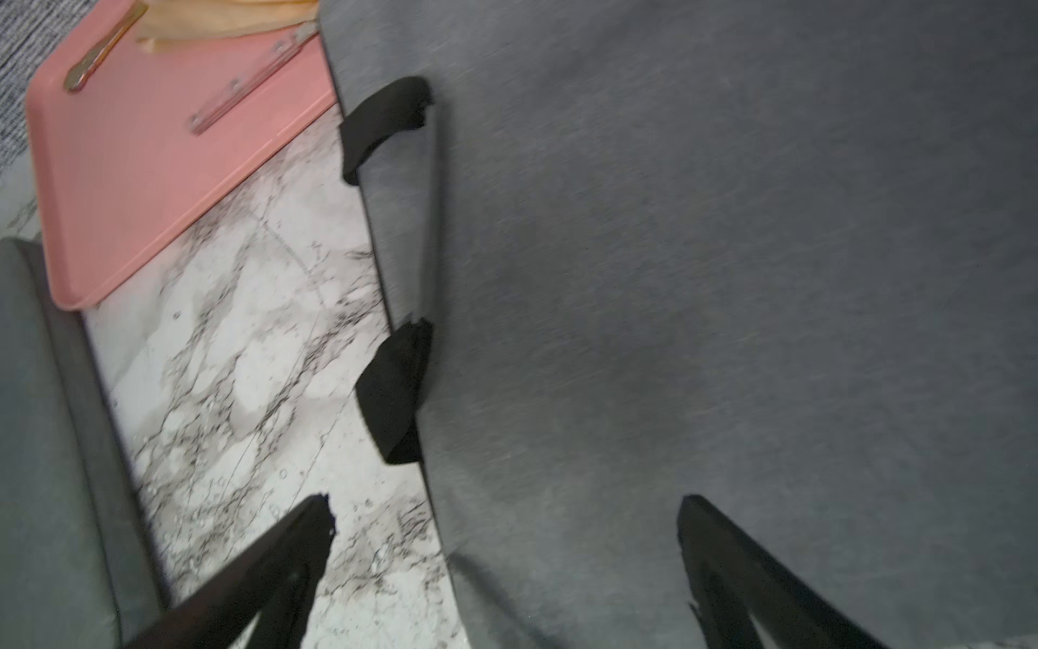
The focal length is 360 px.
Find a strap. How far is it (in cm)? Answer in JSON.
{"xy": [391, 111], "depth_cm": 18.8}
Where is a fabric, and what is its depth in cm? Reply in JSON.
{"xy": [794, 235], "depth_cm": 14.0}
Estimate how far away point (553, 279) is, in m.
0.161
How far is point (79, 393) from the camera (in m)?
0.256
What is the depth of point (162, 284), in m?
0.278
